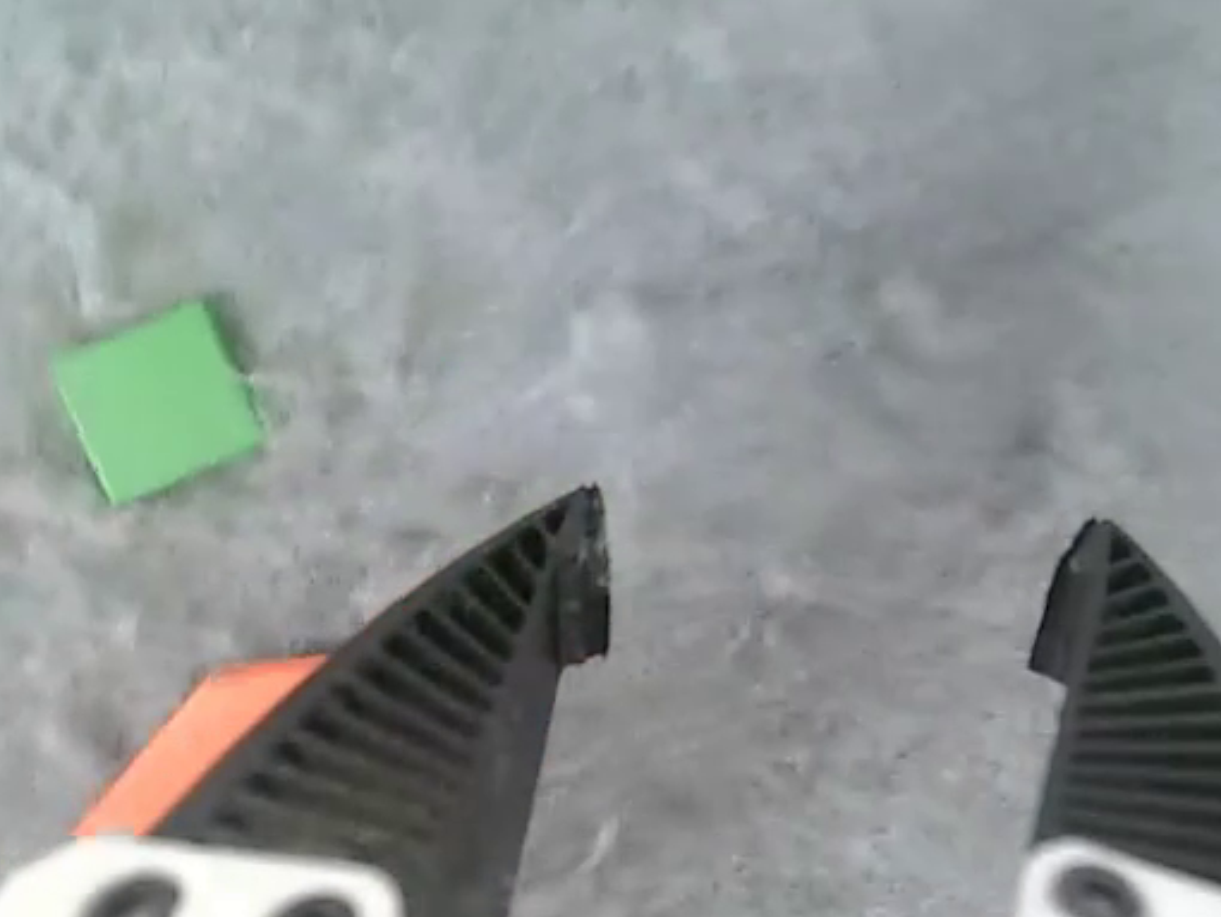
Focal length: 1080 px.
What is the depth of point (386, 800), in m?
0.085
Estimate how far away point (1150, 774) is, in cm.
8.8
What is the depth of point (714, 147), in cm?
27.8
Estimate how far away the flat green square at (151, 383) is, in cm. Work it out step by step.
Physical size ≈ 3.8 cm
Endpoints: (128, 325), (190, 478)
Size in pixels = √((190 - 128)² + (478 - 325)²) = 165 px
Distance = focal length × physical size / size in pixels = 1080 × 3.8 / 165 = 24.9 cm
